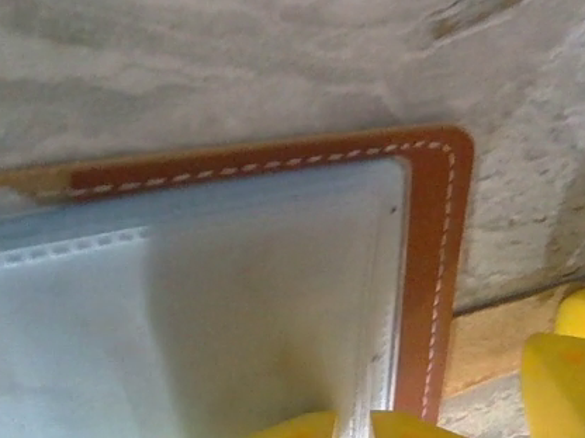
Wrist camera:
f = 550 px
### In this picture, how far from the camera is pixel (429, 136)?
around 3.4 inches

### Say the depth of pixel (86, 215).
around 2.7 inches

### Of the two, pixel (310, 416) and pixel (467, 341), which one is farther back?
pixel (467, 341)

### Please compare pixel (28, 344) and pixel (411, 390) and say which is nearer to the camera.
pixel (28, 344)

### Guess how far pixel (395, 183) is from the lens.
around 3.3 inches

